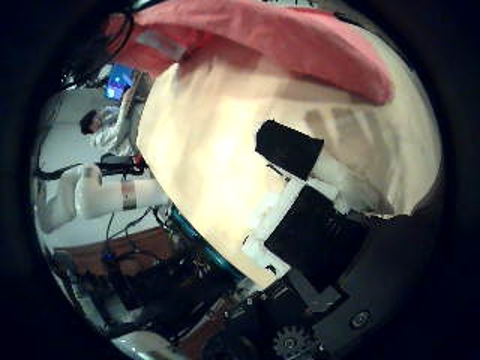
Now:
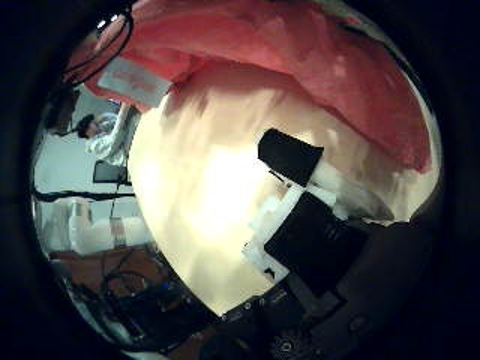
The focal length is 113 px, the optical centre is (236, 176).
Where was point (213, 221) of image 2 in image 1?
[230, 134]
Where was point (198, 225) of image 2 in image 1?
[215, 146]
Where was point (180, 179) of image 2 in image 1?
[196, 116]
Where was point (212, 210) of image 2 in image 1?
[228, 126]
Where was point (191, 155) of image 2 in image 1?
[206, 95]
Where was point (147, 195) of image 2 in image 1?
[160, 152]
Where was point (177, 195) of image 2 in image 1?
[193, 131]
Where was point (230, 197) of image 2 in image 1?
[244, 108]
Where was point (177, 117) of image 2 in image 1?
[189, 78]
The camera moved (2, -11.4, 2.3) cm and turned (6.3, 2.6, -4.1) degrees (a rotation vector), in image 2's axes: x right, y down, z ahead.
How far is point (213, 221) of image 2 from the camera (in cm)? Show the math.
Match in image 1: (230, 134)
Lens distortion: small
Corrected for the turn = (230, 134) rotated by (-6.3, -2.6, 4.1) degrees = (228, 147)
Shift in y = 147 - 221 = -74 px
Pixels from centre = 147 - 176 = -29 px
Depth = (focal length * move down - pixels from centre * move ahead) / shift = (113 * (-11.4) - (-29) * 2.3) / (-74) = (-1288.2 - (-66.7)) / (-74) = -1221.5 / (-74) = 16.5 cm
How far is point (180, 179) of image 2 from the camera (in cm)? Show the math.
Match in image 1: (196, 116)
Lens distortion: too large to triangulate
Estimated depth: about 20.2 cm
